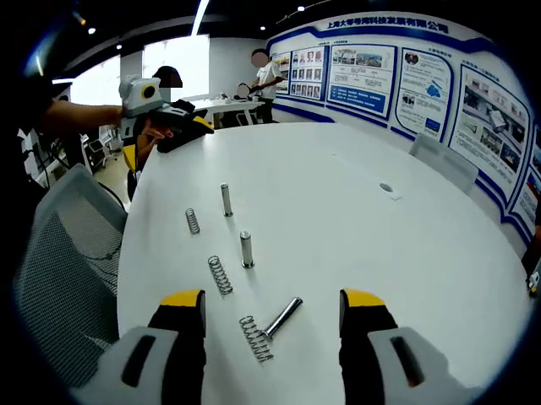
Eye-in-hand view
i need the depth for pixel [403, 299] Depth: 0.171 m.
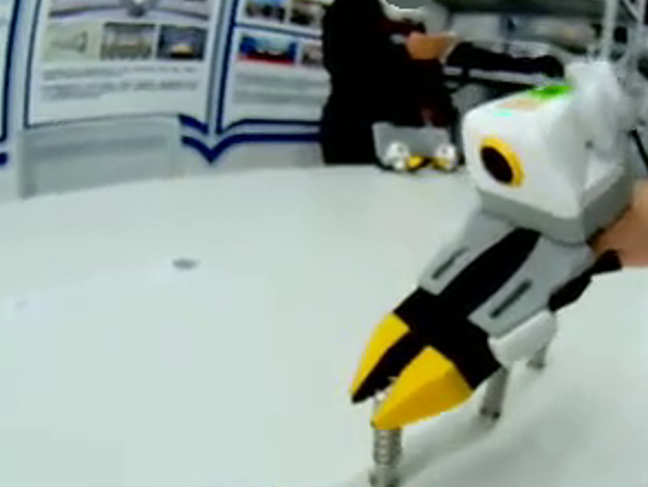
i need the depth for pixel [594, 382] Depth: 0.343 m.
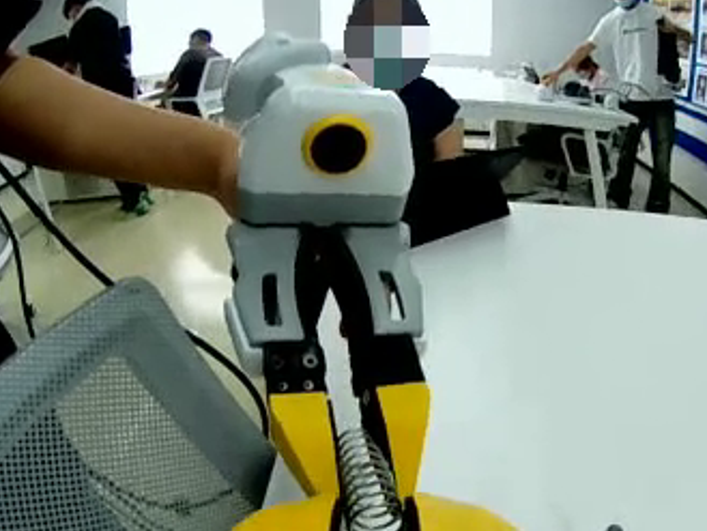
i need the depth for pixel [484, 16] Depth: 3.947 m.
